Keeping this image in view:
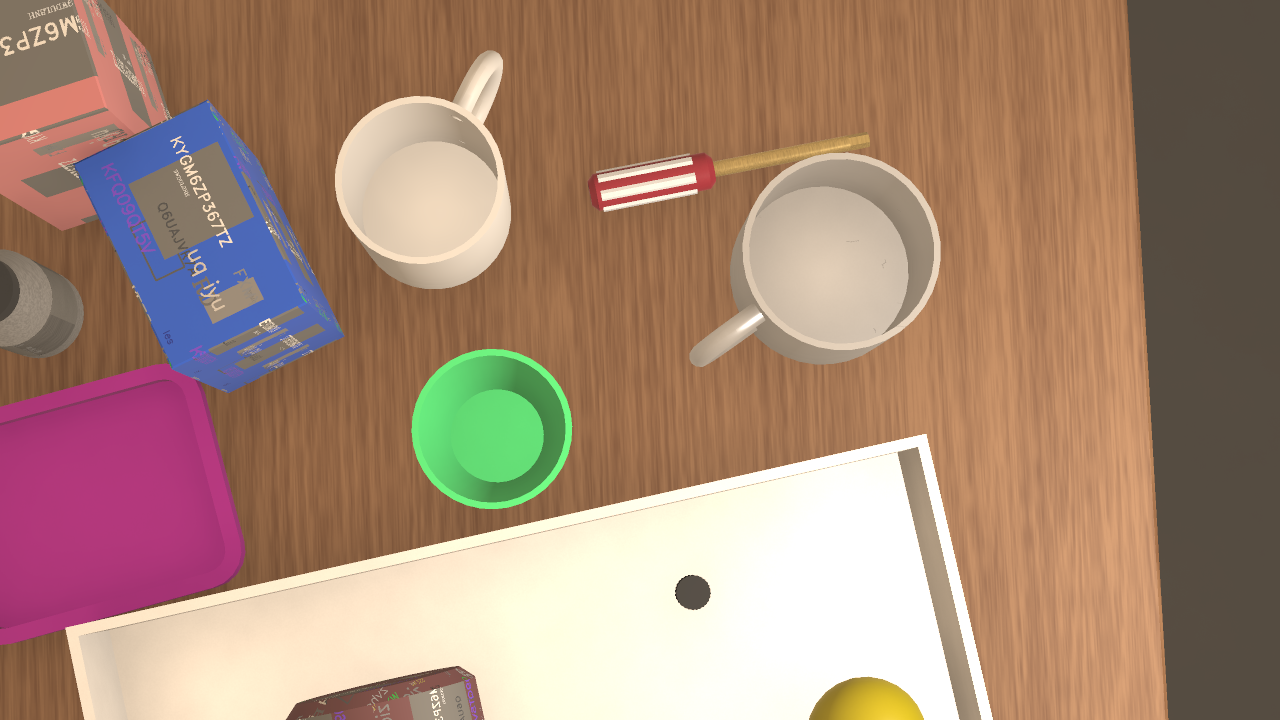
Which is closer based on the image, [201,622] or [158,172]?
[158,172]

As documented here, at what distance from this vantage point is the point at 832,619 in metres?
1.17

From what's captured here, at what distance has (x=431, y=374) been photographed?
1.18 metres

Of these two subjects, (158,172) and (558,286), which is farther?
(558,286)

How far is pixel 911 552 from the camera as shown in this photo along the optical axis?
1.17m

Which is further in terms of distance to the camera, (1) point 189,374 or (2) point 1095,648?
(2) point 1095,648

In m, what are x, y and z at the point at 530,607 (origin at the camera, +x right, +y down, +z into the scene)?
(-0.053, 0.120, 1.165)

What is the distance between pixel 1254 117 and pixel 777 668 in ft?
2.86

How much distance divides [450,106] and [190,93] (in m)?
0.17

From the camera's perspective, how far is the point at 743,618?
3.830ft

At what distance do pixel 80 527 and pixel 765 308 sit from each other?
13.77 inches

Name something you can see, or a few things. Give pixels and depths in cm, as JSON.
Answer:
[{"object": "cap", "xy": [692, 592], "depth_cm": 115.2}, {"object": "mug", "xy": [829, 262], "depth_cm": 118.0}]

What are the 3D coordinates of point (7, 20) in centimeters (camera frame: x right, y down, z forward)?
(-25.2, -13.5, 96.3)

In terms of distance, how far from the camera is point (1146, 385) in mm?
1184

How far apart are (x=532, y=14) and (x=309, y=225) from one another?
0.15 meters

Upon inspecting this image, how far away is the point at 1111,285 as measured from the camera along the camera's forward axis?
1.19 m

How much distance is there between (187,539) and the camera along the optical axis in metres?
1.16

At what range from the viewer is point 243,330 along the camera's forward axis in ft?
3.31
